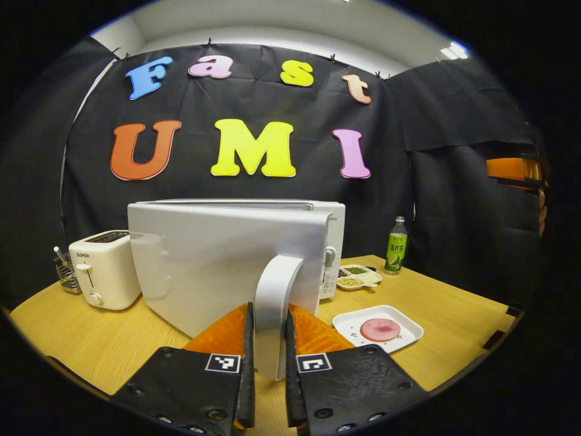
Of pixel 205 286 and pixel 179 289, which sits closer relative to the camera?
pixel 205 286

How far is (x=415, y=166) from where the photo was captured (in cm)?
87.8

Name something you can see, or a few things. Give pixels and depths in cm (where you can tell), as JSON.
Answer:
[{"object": "bench", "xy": [448, 290]}, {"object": "white rectangular plate", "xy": [406, 330], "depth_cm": 25.4}, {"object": "upright door handle", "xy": [275, 303], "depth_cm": 11.0}]

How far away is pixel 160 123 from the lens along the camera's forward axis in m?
0.565

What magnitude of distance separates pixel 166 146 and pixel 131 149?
15.9 centimetres

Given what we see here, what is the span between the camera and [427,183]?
82.2 cm

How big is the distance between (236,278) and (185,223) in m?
0.077

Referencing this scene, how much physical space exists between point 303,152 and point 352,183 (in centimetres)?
26.7

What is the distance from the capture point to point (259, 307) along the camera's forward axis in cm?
11.1

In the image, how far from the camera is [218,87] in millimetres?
635

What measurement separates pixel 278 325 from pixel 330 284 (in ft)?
1.027

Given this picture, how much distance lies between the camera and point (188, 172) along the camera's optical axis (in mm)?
627

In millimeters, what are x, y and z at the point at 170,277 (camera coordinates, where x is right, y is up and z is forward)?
(-143, -82, 190)

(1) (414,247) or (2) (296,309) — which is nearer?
(2) (296,309)

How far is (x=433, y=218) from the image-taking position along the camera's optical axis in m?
0.807

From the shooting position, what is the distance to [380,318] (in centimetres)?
31.1

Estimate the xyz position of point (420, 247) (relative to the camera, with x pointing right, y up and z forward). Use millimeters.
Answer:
(713, -176, 868)

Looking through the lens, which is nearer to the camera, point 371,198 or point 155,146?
point 155,146
